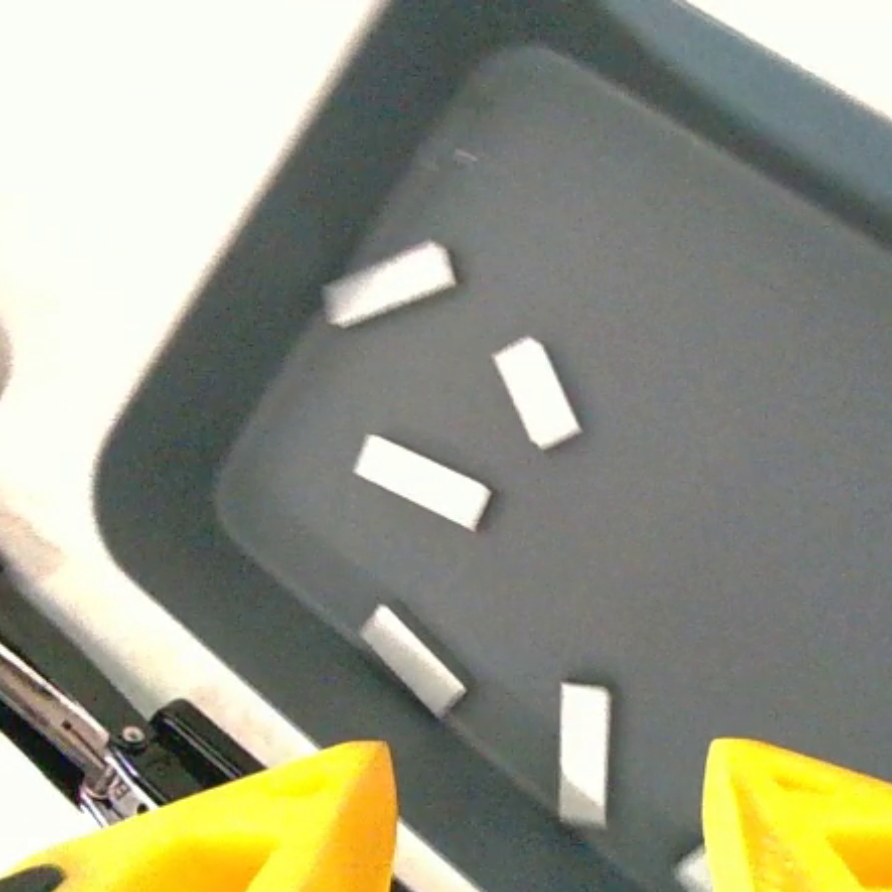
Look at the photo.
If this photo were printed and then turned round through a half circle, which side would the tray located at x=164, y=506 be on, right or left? right
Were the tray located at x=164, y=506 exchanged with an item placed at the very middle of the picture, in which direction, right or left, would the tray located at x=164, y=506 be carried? right
